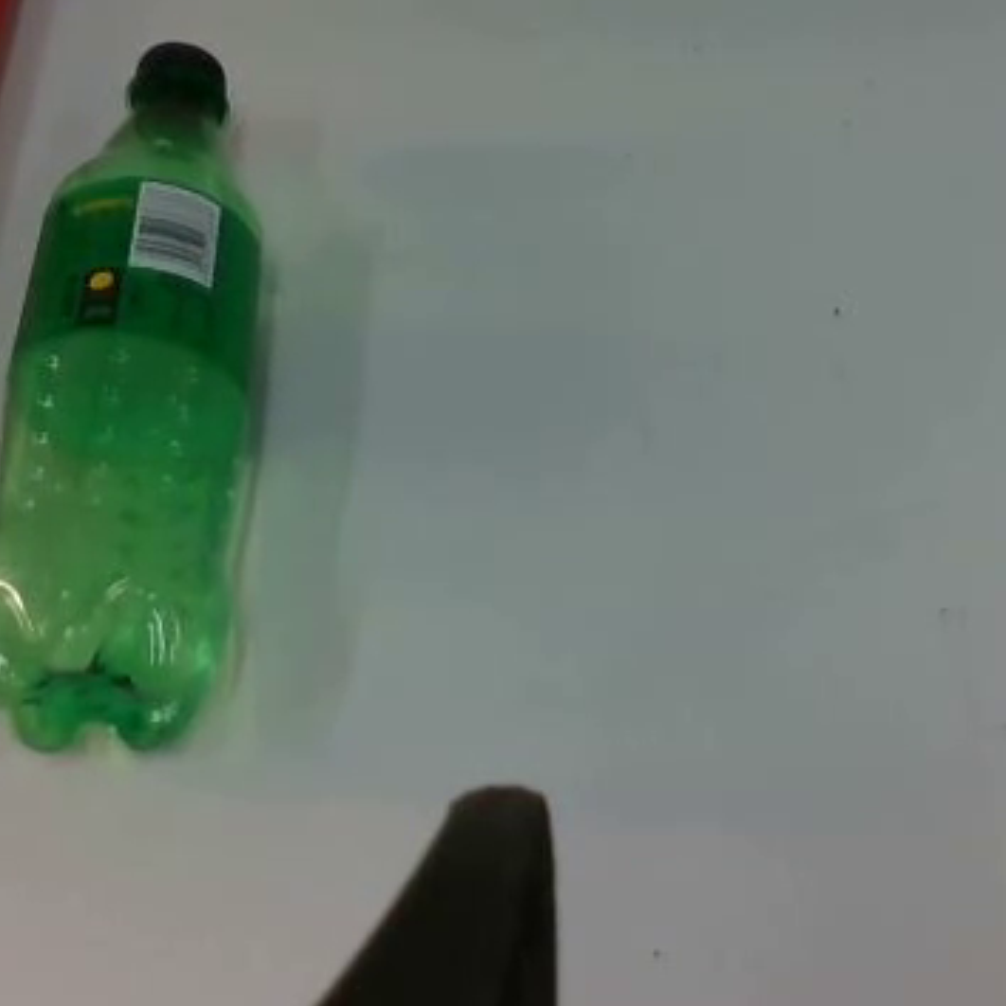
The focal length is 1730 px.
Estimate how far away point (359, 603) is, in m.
0.47
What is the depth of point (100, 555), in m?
0.43
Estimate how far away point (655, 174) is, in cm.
57.7
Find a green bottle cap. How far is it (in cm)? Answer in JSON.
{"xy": [180, 75], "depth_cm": 56.0}
